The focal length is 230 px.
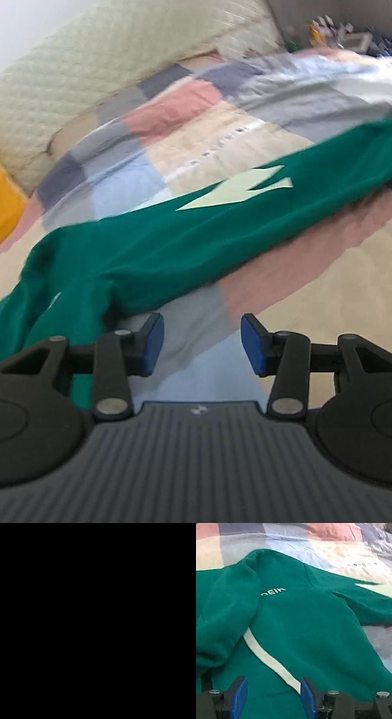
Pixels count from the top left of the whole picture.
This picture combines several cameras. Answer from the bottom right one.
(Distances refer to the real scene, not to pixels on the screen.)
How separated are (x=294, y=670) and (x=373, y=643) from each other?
0.652 feet

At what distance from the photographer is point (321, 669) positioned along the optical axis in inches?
11.49

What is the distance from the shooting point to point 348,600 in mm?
444

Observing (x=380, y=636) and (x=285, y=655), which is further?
(x=380, y=636)

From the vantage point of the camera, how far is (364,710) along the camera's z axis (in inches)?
3.76

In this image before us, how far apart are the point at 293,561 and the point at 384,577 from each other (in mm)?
315

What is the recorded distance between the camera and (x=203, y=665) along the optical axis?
0.846 feet

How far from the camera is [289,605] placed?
0.384 metres

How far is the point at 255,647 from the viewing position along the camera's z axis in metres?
0.300

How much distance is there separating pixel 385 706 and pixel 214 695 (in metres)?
0.079

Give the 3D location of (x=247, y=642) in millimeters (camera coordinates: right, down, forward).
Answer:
(-64, 29, 307)

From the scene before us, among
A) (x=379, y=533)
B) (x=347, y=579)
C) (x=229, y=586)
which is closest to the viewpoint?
(x=229, y=586)

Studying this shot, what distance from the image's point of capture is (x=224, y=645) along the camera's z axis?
268mm

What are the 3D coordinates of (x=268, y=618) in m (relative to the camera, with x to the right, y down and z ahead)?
(-0.039, -0.005, 0.350)

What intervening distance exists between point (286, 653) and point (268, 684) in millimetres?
51

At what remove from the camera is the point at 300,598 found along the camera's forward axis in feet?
1.335

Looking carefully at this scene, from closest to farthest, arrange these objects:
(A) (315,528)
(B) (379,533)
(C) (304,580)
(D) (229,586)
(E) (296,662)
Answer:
(E) (296,662) < (D) (229,586) < (C) (304,580) < (A) (315,528) < (B) (379,533)

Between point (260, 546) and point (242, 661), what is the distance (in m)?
0.515

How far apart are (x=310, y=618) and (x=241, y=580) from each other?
0.143 m

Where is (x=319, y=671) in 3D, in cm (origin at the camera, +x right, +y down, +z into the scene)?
(3.3, 6.4, 28.5)

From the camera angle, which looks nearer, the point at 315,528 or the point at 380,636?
the point at 380,636

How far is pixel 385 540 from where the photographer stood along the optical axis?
965 mm

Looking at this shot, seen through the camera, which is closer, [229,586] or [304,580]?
[229,586]
